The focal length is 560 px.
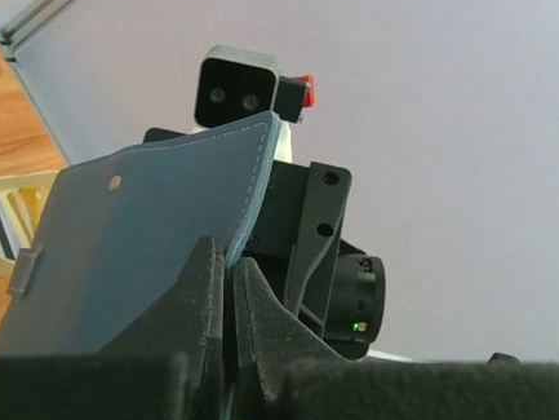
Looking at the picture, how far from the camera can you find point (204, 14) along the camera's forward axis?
0.78m

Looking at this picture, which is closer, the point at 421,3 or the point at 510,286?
the point at 421,3

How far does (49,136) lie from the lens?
83.5 cm

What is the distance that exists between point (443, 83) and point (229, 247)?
2.173 ft

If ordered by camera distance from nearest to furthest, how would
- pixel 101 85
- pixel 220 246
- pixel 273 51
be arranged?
1. pixel 220 246
2. pixel 273 51
3. pixel 101 85

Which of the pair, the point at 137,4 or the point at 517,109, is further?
the point at 137,4

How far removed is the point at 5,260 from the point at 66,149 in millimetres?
356

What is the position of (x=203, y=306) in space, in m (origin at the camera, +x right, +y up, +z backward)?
(-0.014, -0.017, -0.100)

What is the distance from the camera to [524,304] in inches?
30.69

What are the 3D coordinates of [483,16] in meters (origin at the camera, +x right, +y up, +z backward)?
(0.254, 0.243, -0.710)

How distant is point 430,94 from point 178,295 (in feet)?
2.28

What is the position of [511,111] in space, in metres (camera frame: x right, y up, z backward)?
(0.293, 0.126, -0.728)

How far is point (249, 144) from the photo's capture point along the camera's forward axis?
0.497ft

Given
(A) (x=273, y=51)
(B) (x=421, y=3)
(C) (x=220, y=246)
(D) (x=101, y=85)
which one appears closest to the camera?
(C) (x=220, y=246)

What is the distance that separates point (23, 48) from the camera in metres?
0.85

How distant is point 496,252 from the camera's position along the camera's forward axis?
0.77 metres

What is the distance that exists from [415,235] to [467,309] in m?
0.13

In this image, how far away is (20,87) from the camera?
0.78 meters

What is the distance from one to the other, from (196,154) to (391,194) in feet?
2.12

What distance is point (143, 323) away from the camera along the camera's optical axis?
0.300ft

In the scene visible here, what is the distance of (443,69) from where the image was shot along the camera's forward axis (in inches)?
28.93

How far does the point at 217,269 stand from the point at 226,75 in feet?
0.63

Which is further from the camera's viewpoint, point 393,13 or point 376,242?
point 376,242
